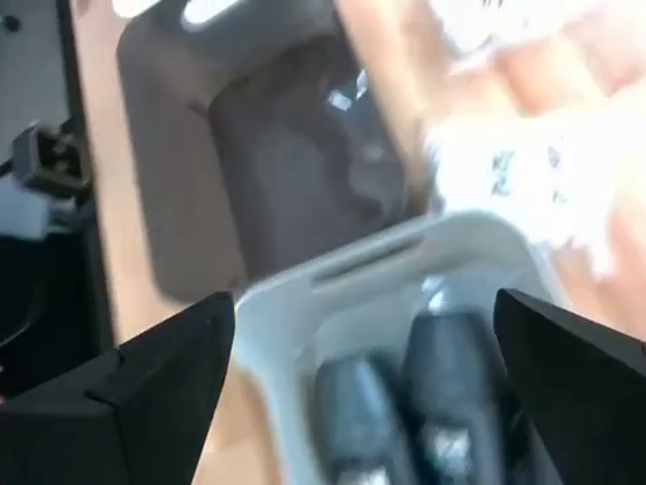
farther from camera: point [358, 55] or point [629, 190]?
point [358, 55]
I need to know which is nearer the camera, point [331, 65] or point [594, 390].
point [594, 390]
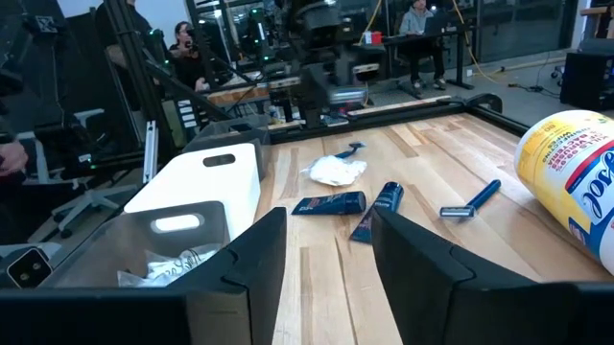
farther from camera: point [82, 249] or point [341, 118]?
point [341, 118]
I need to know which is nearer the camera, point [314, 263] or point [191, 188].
point [314, 263]
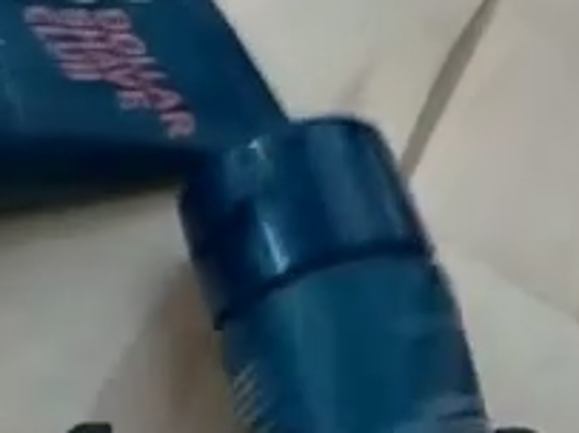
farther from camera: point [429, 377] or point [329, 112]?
point [329, 112]
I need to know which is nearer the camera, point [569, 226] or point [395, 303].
point [395, 303]
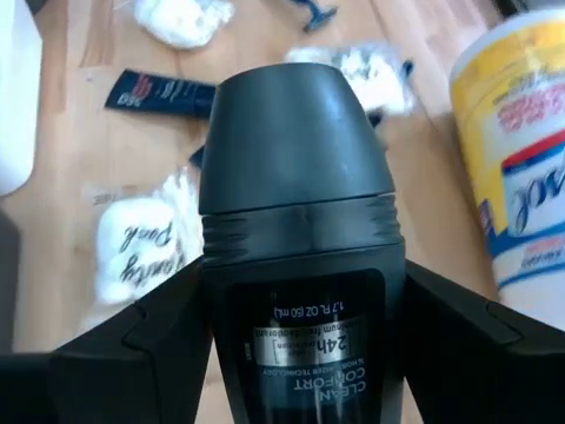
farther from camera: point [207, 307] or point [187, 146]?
point [187, 146]
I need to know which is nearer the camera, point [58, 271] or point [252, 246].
point [252, 246]
